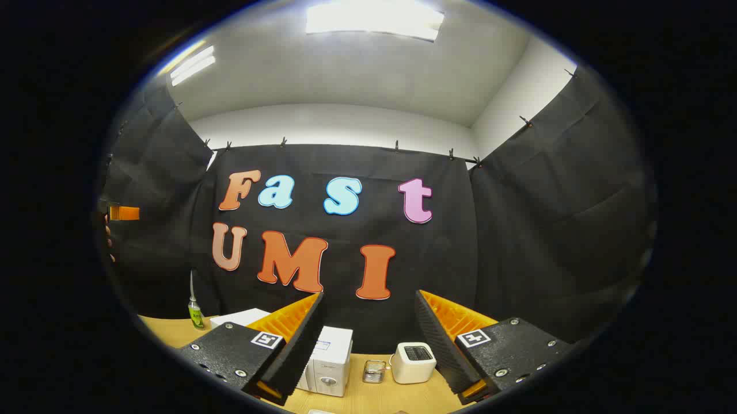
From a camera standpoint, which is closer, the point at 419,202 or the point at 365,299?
the point at 365,299

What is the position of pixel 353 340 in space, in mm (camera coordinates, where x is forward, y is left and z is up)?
(654, 84, -680)

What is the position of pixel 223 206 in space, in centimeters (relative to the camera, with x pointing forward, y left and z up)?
(85.6, 90.7, 3.7)

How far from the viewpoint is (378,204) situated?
0.910 meters

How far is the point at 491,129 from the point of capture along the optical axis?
1627mm

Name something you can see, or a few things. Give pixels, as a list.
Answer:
- green bottle [196,314]
- white microwave oven [330,357]

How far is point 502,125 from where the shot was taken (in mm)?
1384

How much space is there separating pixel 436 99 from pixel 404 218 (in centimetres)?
201.2

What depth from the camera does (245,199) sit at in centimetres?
88.7

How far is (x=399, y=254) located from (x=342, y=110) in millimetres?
2224

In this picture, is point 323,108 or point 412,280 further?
point 323,108

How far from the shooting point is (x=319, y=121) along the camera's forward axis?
1.993 meters

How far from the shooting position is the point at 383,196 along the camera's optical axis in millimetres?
934

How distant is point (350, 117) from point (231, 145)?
1.520 metres

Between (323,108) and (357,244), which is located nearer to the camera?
(357,244)

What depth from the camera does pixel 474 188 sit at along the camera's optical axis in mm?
1052

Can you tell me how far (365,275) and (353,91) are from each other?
7.682ft

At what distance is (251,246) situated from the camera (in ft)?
2.581
